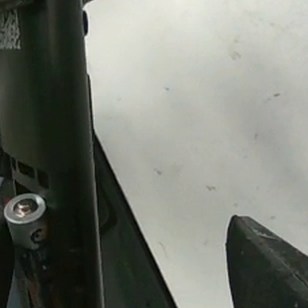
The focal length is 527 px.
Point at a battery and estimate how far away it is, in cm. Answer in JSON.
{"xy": [27, 223], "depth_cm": 11.9}
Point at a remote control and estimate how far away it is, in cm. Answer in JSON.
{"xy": [46, 43], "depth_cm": 10.8}
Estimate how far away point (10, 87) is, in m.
0.123
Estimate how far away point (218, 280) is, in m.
0.350
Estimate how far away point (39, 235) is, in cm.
12.2
